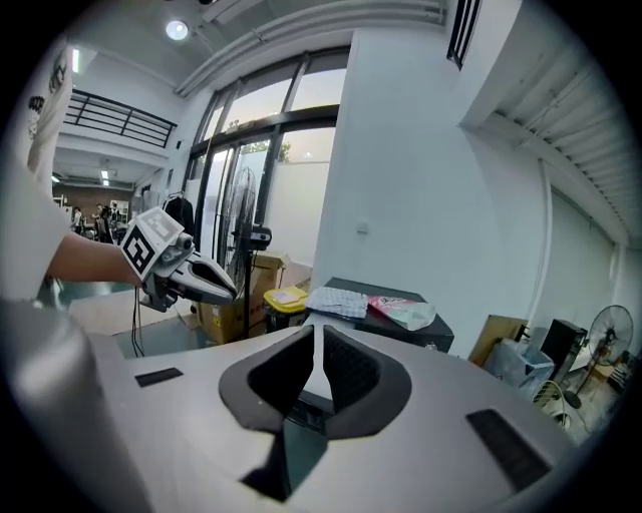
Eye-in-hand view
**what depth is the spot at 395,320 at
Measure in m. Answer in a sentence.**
From the lens, the spot at 395,320 is about 0.50 meters away.

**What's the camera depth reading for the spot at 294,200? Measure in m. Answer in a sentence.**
From the lens, the spot at 294,200 is about 1.82 meters away.

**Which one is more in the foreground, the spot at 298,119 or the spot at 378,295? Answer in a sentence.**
Measured from the camera, the closer of the spot at 298,119 and the spot at 378,295 is the spot at 378,295.

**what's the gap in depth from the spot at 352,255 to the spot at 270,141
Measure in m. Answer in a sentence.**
The extra depth of the spot at 270,141 over the spot at 352,255 is 0.53 meters.

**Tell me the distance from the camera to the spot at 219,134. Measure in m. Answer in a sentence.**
Relative to the camera, the spot at 219,134 sits at a depth of 2.13 meters.

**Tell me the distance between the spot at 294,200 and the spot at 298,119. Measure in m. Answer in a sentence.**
Measured in 3D, the distance from the spot at 294,200 to the spot at 298,119 is 1.13 meters.

